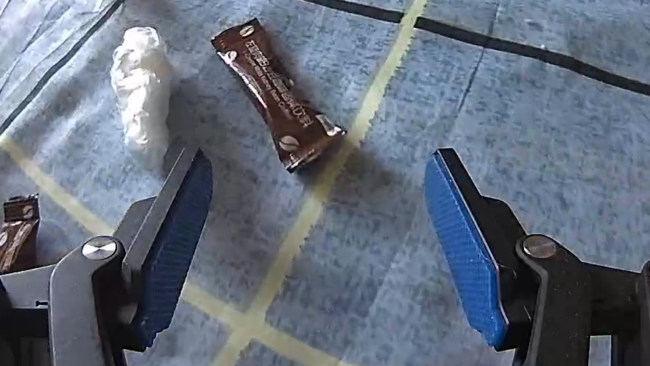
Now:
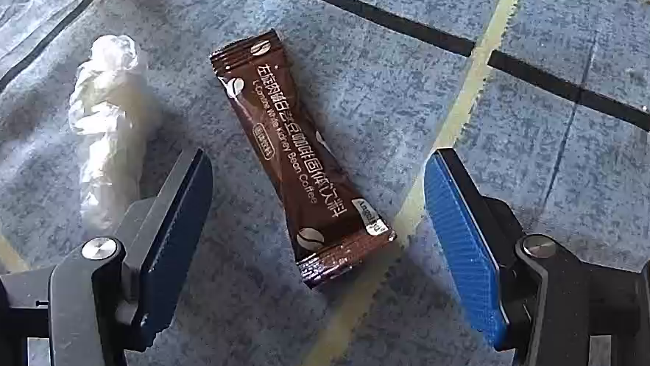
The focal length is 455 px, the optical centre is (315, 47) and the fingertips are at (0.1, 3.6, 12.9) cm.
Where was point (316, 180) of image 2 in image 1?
[290, 105]
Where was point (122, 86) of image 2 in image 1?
[150, 57]
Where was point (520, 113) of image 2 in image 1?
[439, 56]
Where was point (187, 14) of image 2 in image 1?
[190, 14]
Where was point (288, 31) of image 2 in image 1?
[266, 19]
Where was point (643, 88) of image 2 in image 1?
[541, 32]
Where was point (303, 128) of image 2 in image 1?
[280, 76]
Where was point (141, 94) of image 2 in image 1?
[164, 63]
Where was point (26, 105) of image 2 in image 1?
[69, 90]
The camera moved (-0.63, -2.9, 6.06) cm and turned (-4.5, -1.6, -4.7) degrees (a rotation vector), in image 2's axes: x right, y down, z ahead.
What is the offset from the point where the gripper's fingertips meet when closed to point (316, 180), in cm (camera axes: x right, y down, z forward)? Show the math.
Match in image 1: (290, 105)
Lens distortion: small
With the camera's turn undone = (290, 105) rotated by (4.5, 1.6, 4.7) degrees = (300, 67)
Disparity in y = 67 - 180 = -113 px
Pixels from centre = 67 - 47 = 20 px
Depth = (focal length * move down - pixels from centre * move ahead) / disparity = (455 * (-2.9) - 20 * 6.06) / (-113) = (-1319.5 - 121.2) / (-113) = -1440.7 / (-113) = 12.7 cm
Right of the camera ~ 0.0 cm
Down from the camera ~ 3.9 cm
Offset = (right, down, depth) - fingertips = (0.0, 3.9, 12.7) - (0.1, 3.6, 12.9) = (-0.1, 0.3, -0.2) cm
Would the fingertips close on that exact spot? yes
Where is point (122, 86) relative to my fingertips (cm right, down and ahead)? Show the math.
Match in image 1: (150, 57)
Lens distortion: large, but it has little effect on this depth
With the camera's turn undone = (150, 57) rotated by (4.5, 1.6, 4.7) degrees = (165, 8)
Disparity in y = 8 - 86 = -78 px
Pixels from centre = 8 - 47 = -39 px
Depth = (focal length * move down - pixels from centre * move ahead) / disparity = (455 * (-2.9) - (-39) * 6.06) / (-78) = (-1319.5 - (-236.34)) / (-78) = -1083.16 / (-78) = 13.9 cm
Right of the camera ~ -6.3 cm
Down from the camera ~ 1.3 cm
Offset = (right, down, depth) - fingertips = (-6.3, 1.3, 13.9) - (0.1, 3.6, 12.9) = (-6.4, -2.3, 1.0) cm
Would the fingertips close on that exact spot? no
